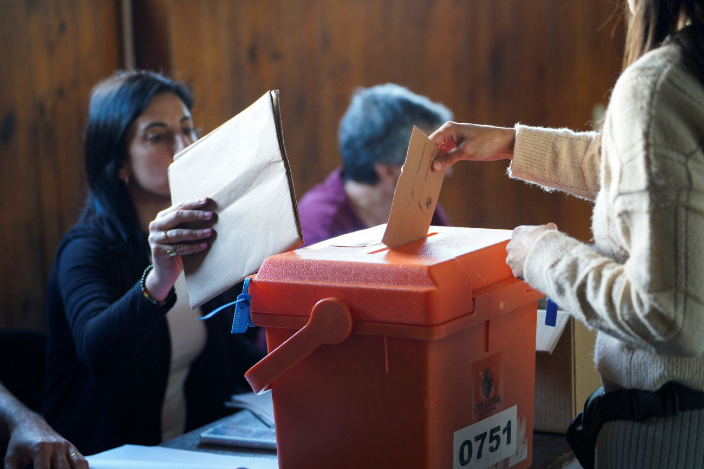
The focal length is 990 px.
Tell me which of the blue plastic security seal at (x=239, y=311) and the cardboard box at (x=562, y=371) is more distant from the lens. Reply in plain English.
The cardboard box, I'd say.
